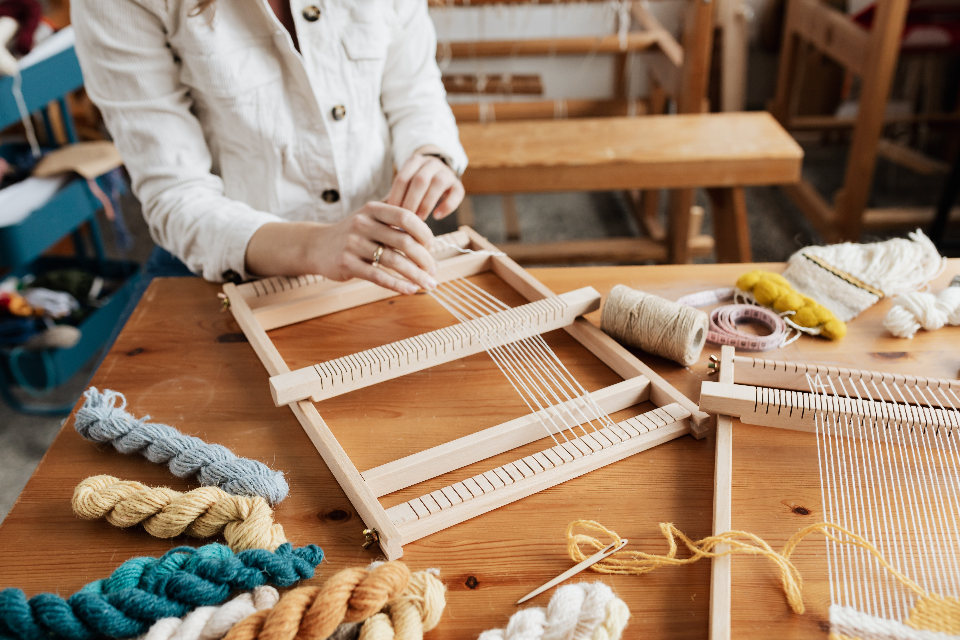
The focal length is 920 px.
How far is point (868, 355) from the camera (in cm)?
78.5
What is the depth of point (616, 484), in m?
0.665
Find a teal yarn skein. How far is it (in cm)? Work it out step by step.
Pixel: (176, 448)
Edges: (80, 408), (285, 494)
Size in pixels = √((285 − 80)² + (494 − 408)²) = 222 px
Real size ≈ 16.6 cm
Depth = focal length × real size ÷ size in pixels = 920 × 16.6 ÷ 222 = 68.8 cm
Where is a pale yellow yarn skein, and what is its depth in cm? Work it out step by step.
Pixel: (180, 511)
Edges: (73, 494), (282, 529)
Size in pixels = √((282 − 73)² + (529 − 494)²) = 212 px
Real size ≈ 14.5 cm
Depth = focal length × real size ÷ size in pixels = 920 × 14.5 ÷ 212 = 62.9 cm
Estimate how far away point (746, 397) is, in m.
0.692
